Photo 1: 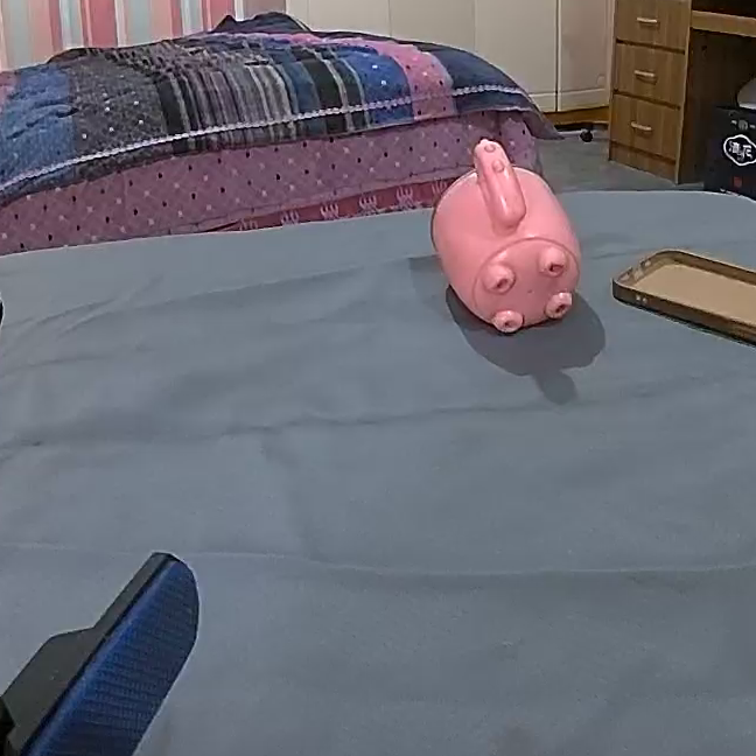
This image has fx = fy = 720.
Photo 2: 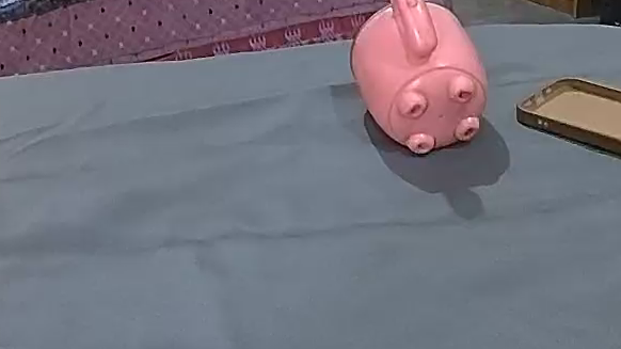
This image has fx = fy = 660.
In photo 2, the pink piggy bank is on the right.
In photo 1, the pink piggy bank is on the right.
